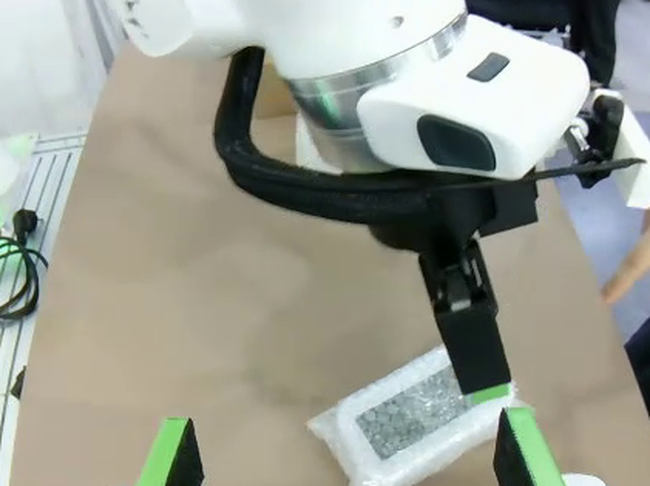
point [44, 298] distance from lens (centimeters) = 56.0
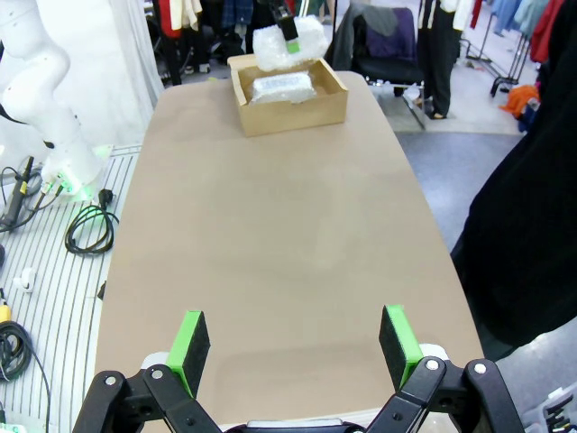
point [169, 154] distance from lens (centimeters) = 69.4
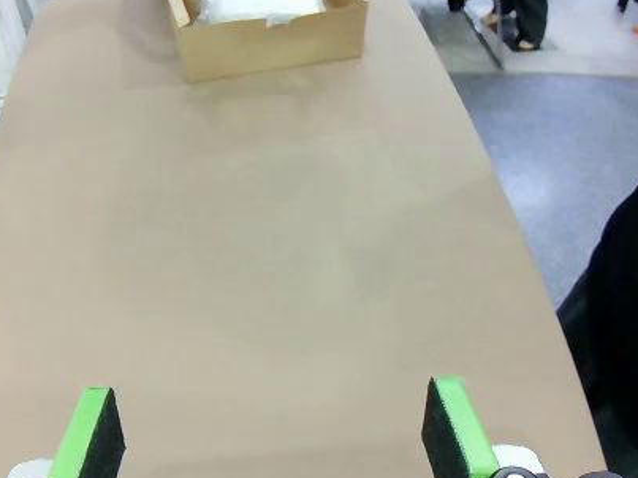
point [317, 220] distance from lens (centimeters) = 58.3
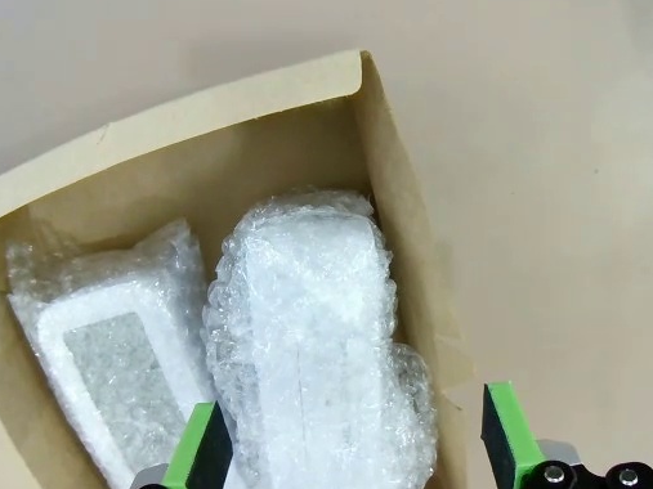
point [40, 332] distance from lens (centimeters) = 17.6
